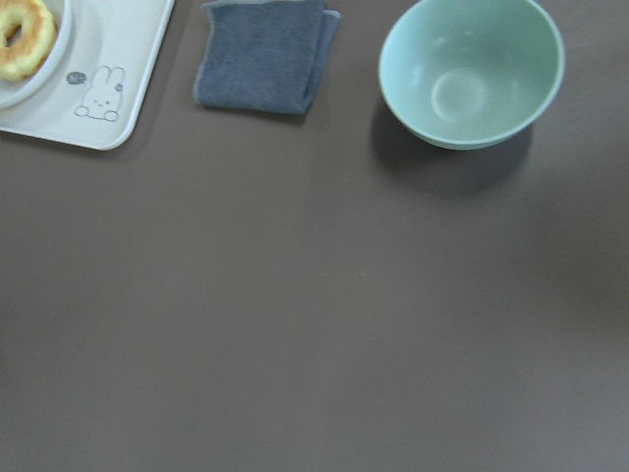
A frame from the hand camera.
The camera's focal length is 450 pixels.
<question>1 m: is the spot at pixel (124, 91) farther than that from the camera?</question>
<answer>no</answer>
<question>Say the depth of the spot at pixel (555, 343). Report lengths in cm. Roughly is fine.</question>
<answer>approximately 34 cm</answer>
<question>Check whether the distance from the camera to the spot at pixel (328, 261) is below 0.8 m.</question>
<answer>yes</answer>
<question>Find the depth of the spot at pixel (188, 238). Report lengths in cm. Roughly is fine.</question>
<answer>approximately 44 cm</answer>
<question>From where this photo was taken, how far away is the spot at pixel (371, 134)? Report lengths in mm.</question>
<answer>approximately 416 mm</answer>
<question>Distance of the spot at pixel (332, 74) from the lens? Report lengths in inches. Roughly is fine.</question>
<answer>approximately 17 in</answer>
